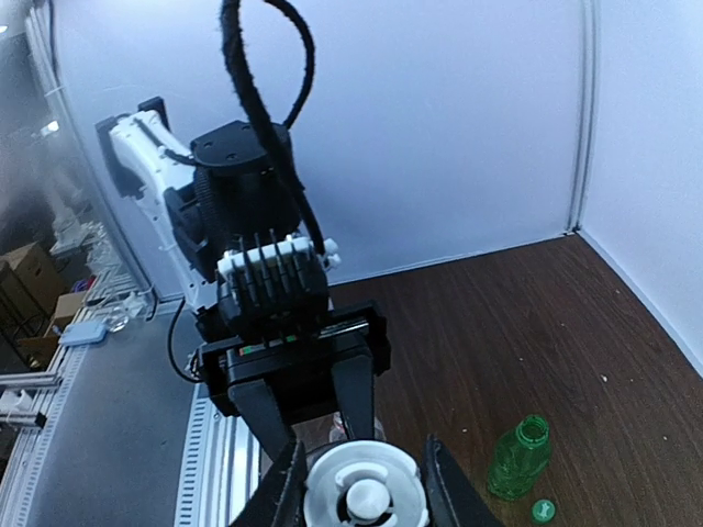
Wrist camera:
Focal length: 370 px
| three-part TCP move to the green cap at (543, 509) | 21.9 centimeters to the right, 31.7 centimeters down, 12.7 centimeters forward |
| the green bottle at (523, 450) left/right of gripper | Right |
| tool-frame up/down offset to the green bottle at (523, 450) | 19.9 centimeters down |
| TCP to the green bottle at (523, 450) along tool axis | 14.0 centimeters |
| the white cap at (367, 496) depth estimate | 7.1 centimeters |
